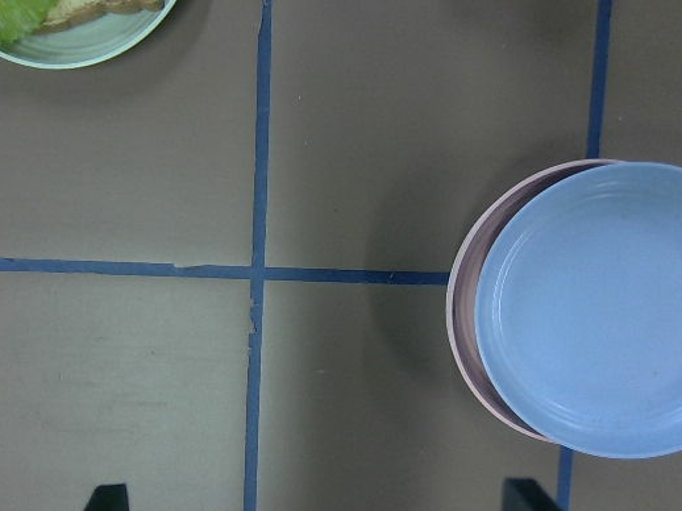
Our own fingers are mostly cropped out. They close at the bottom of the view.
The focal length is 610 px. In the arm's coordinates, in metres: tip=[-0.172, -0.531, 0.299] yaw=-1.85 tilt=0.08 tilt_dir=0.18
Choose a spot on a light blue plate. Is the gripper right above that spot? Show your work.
Light blue plate: pixel (578, 310)
Going straight down, the gripper lands at: (298, 334)
Offset right in the image ≈ 0.205 m
Offset up in the image ≈ 0.015 m
Image right, in the arm's axes = (cos(yaw), sin(yaw)) = (cos(-1.85), sin(-1.85)) = (-0.276, -0.961)
Image up, in the arm's axes = (-sin(yaw), cos(yaw)) = (0.961, -0.276)
Move = offset right * image right + offset up * image up = 0.205 * (-0.276, -0.961) + 0.015 * (0.961, -0.276) = (-0.042, -0.201) m
Goal = tip + move = (-0.172, -0.531) + (-0.042, -0.201) = (-0.214, -0.732) m
Distance to move = sqrt((-0.042)^2 + (-0.201)^2) = 0.205 m
Lined up (within 0.02 m)? 0.205 >= 0.02, so no
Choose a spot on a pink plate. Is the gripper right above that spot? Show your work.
Pink plate: pixel (473, 253)
Going straight down, the gripper lands at: (298, 334)
Offset right in the image ≈ 0.128 m
Offset up in the image ≈ 0.058 m
Image right, in the arm's axes = (cos(yaw), sin(yaw)) = (cos(-1.85), sin(-1.85)) = (-0.276, -0.961)
Image up, in the arm's axes = (-sin(yaw), cos(yaw)) = (0.961, -0.276)
Move = offset right * image right + offset up * image up = 0.128 * (-0.276, -0.961) + 0.058 * (0.961, -0.276) = (0.020, -0.139) m
Goal = tip + move = (-0.172, -0.531) + (0.020, -0.139) = (-0.152, -0.670) m
Distance to move = sqrt(0.020^2 + (-0.139)^2) = 0.140 m
Lined up (within 0.02 m)? 0.140 >= 0.02, so no
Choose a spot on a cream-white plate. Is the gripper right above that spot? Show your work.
Cream-white plate: pixel (80, 46)
Going straight down, the gripper lands at: (298, 334)
Offset right in the image ≈ -0.155 m
Offset up in the image ≈ 0.218 m
Image right, in the arm's axes = (cos(yaw), sin(yaw)) = (cos(-1.85), sin(-1.85)) = (-0.276, -0.961)
Image up, in the arm's axes = (-sin(yaw), cos(yaw)) = (0.961, -0.276)
Move = offset right * image right + offset up * image up = -0.155 * (-0.276, -0.961) + 0.218 * (0.961, -0.276) = (0.252, 0.089) m
Goal = tip + move = (-0.172, -0.531) + (0.252, 0.089) = (0.080, -0.442) m
Distance to move = sqrt(0.252^2 + 0.089^2) = 0.267 m
Lined up (within 0.02 m)? 0.267 >= 0.02, so no
